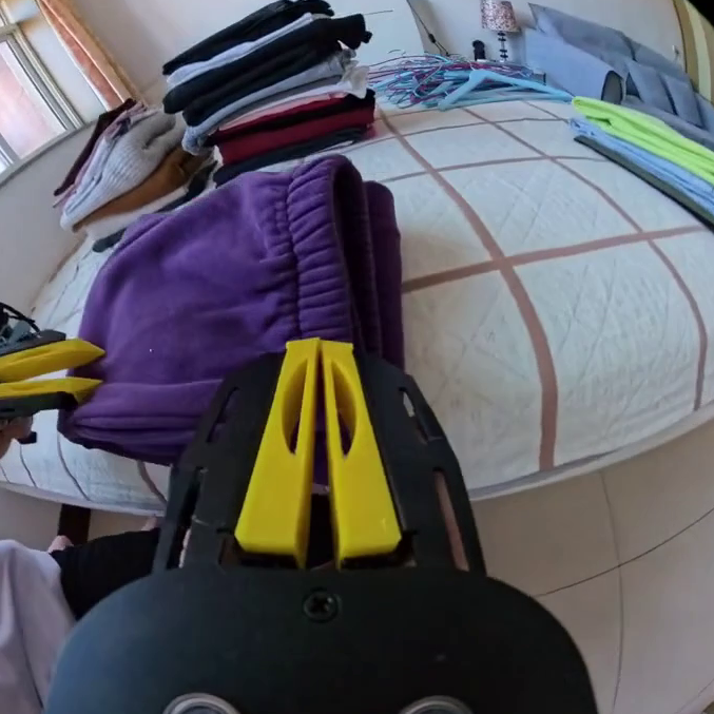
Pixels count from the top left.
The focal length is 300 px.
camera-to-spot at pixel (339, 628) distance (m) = 0.038
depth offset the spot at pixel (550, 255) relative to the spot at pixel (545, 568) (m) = -0.283
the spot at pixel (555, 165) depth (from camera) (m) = 0.306
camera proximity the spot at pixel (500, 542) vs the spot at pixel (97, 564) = spot at pixel (97, 564)
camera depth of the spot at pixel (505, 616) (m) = 0.040
